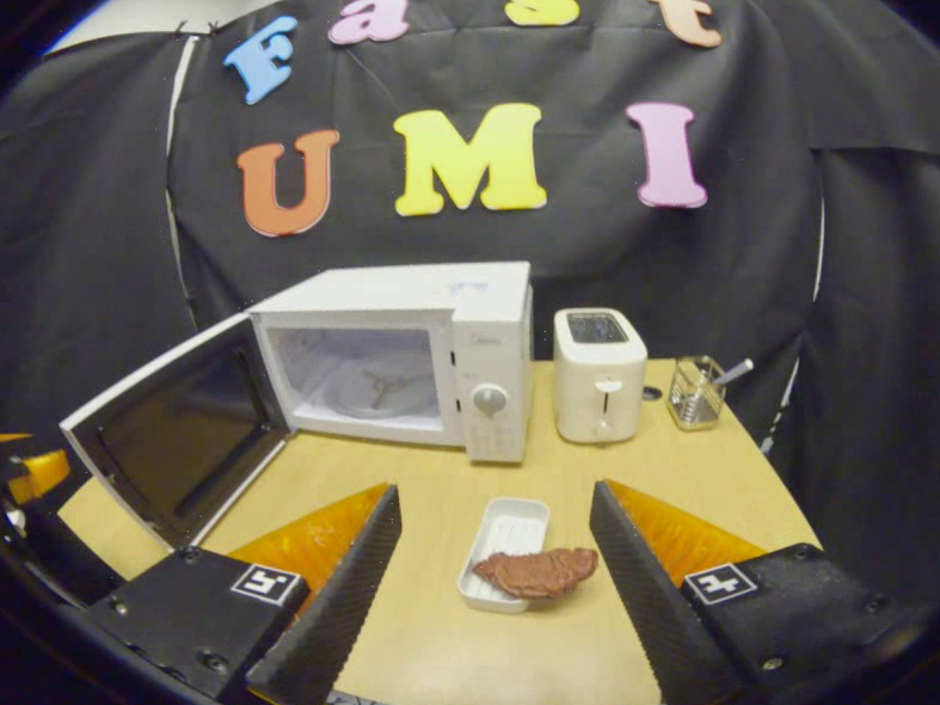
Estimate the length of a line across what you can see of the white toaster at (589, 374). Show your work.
Physical size ≈ 13.2 cm
Edges: (554, 374), (644, 376)
Apparent size = sqrt((644 - 554)^2 + (376 - 374)^2) = 90 px
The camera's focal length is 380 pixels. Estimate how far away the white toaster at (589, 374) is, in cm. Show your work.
Distance from the camera = focal length * physical size / apparent size = 380 * 13.2 / 90 = 55.7 cm
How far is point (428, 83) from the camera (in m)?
0.745
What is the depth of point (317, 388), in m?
0.645
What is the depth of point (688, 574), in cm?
7.3
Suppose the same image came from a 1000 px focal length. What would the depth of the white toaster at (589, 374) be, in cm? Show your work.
Distance from the camera = focal length * physical size / apparent size = 1000 * 13.2 / 90 = 146.7 cm
